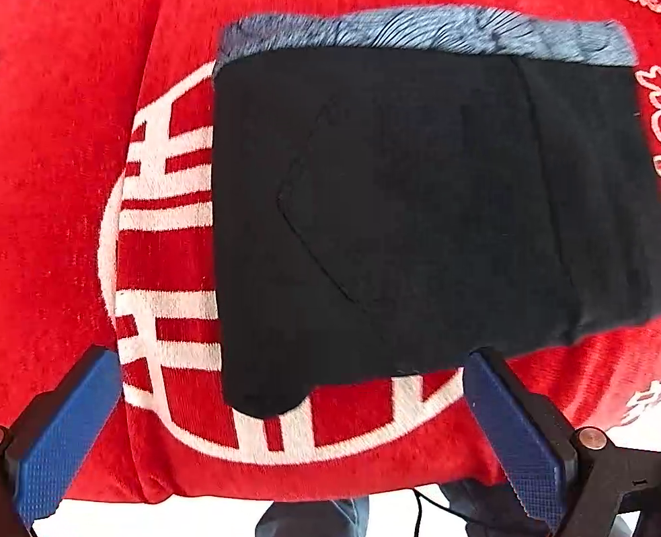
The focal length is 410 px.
how far is the red blanket at pixel (52,7) from the spot at pixel (335,269) in real life
In millimeters, please.
approx. 359 millimetres

Camera distance of the red blanket at pixel (52,7) in millimeters?
approx. 262 millimetres

Which sits in front relative to the camera, the spot at pixel (46,64) or the spot at pixel (335,269)?
the spot at pixel (335,269)

Camera distance of the spot at pixel (403,108) in millimeters?
approx. 189 millimetres

Compared to the spot at pixel (29,441), how much farther from the lens is the spot at pixel (372,195) in millimeters?
approx. 121 millimetres

So how far away from us is the spot at pixel (604,300) in this picture in millimeters?
approx. 186 millimetres

Checking: how far is the spot at pixel (488,388) from my camera right now in millimeters?
approx. 100 millimetres

